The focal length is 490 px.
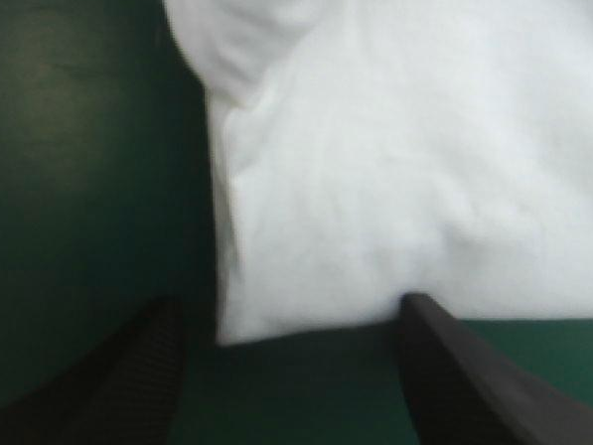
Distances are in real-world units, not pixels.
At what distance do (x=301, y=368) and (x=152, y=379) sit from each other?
40 millimetres

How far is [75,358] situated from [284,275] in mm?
56

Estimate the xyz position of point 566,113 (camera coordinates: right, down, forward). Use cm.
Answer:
(5.7, -2.3, 10.5)

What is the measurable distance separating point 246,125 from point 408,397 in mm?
71

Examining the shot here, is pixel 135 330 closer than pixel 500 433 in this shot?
No

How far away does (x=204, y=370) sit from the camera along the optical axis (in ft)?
0.41

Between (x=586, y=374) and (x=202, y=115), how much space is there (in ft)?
0.37

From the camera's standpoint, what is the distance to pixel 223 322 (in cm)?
11.7

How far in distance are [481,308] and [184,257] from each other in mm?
71

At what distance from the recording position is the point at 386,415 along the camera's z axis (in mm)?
130

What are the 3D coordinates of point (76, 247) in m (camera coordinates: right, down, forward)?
(-0.049, 0.006, 0.110)

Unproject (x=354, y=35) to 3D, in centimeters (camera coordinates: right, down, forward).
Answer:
(1.2, -3.8, 9.8)

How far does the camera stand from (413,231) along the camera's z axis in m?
0.11

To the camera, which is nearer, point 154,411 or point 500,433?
point 500,433

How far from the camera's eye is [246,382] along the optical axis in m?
0.13

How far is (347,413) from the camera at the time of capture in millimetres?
130

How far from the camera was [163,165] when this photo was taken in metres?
0.10

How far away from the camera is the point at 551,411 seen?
72 mm

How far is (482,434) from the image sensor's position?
0.08 metres
